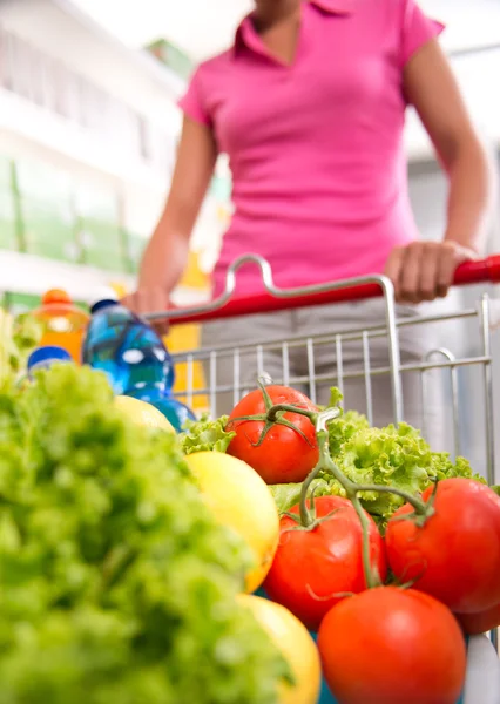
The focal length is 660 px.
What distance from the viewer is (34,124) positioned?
6.88ft

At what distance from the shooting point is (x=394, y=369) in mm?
716

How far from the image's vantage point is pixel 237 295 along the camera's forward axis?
1.12 m

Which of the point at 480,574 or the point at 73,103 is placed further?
the point at 73,103

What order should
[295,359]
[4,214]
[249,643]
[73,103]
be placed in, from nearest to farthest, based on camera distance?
1. [249,643]
2. [295,359]
3. [4,214]
4. [73,103]

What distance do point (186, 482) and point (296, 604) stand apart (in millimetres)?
153

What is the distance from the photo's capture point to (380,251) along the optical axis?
1.10 m

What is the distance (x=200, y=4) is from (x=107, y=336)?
2.44 m

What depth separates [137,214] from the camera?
288 centimetres

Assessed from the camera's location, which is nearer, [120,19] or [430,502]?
[430,502]

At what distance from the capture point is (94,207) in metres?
2.27

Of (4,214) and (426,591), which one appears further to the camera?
(4,214)

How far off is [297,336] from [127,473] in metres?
0.65

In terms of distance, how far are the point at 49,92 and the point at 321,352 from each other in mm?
1658

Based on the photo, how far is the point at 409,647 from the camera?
0.32 m

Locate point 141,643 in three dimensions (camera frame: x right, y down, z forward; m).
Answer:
(-0.03, 0.09, 0.21)

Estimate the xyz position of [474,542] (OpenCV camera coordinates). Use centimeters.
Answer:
(13, 11, 39)

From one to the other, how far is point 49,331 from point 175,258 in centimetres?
29

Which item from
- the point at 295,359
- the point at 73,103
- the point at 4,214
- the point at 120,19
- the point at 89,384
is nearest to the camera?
the point at 89,384

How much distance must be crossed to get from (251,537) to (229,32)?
10.4 feet

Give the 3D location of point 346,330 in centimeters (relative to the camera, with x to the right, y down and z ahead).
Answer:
(12, -3, 85)

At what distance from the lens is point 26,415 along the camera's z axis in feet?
0.96

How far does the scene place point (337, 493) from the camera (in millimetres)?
523
